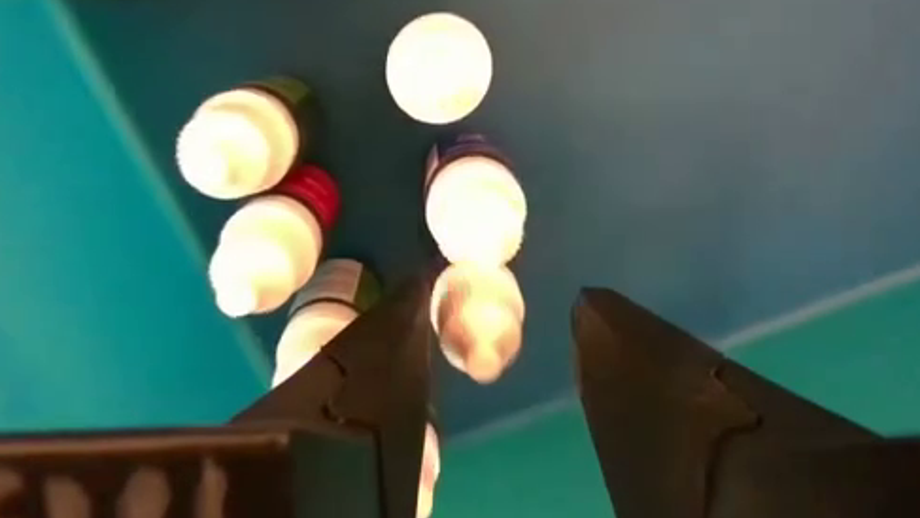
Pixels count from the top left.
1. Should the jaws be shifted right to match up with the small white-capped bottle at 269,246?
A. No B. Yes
A
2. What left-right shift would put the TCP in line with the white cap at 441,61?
left 12 mm
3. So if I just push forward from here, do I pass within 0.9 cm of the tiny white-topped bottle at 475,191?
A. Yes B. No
B
